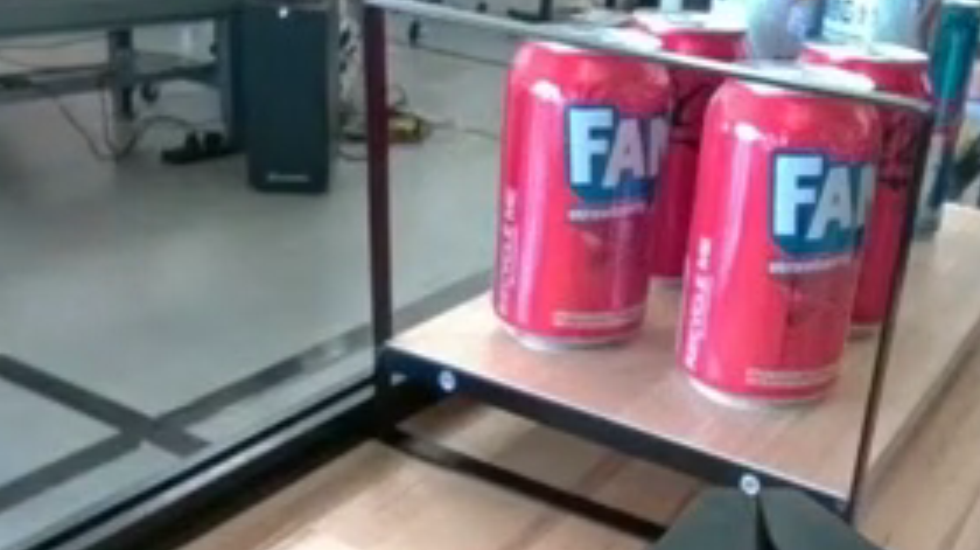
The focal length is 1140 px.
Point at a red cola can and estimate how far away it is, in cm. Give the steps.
Position in the image: (589, 96)
Opposite edges: (564, 344), (593, 52)
Apparent span = sqrt((593 - 564)^2 + (344 - 52)^2) = 293 px
Physical span: about 11.7 cm
Depth = focal length * physical span / apparent span = 1140 * 11.7 / 293 = 45.5 cm
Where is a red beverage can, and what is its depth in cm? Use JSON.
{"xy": [691, 26], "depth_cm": 51.2}
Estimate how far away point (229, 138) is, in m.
3.896
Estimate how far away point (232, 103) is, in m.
3.713
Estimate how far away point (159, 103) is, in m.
4.174
